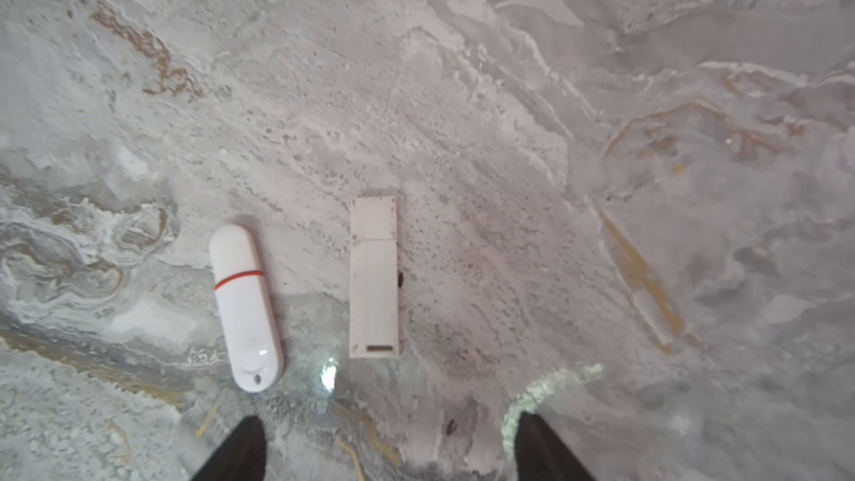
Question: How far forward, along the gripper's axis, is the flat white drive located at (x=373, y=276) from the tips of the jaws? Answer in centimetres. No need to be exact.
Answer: 6 cm.

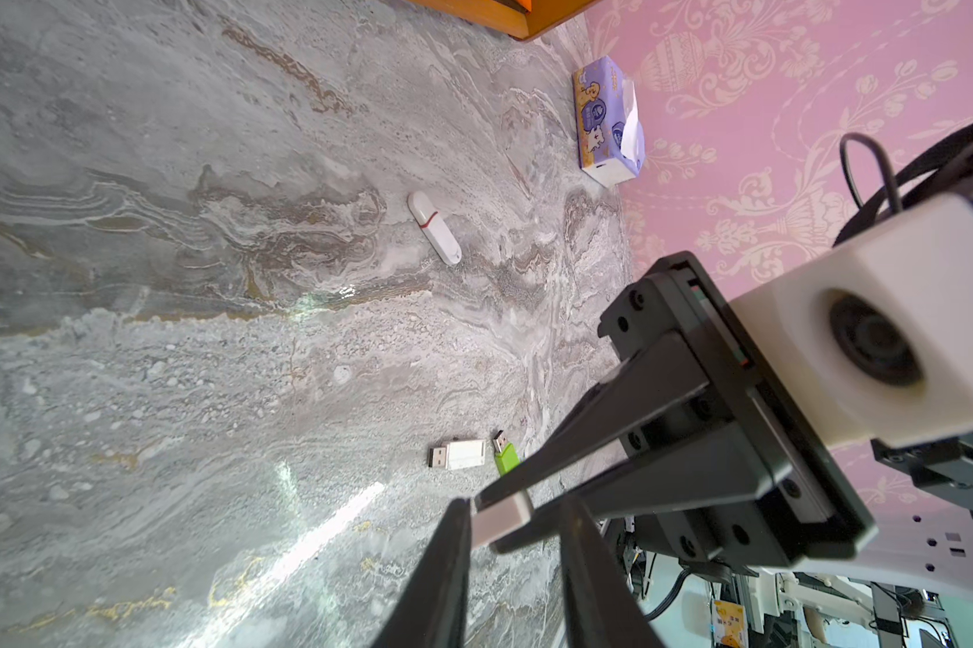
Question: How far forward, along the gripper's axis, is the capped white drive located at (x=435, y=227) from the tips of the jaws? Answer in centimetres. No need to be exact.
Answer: 22 cm.

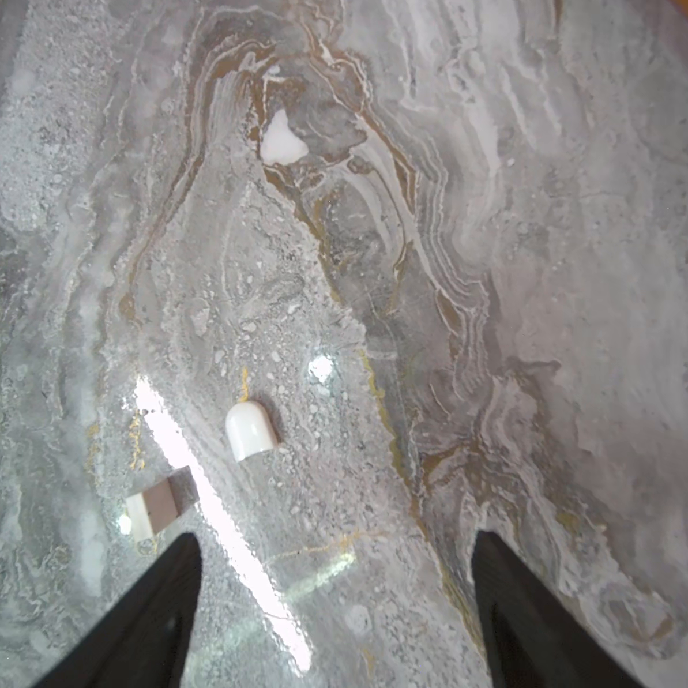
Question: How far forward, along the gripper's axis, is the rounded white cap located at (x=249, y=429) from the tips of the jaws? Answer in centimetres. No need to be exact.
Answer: 5 cm.

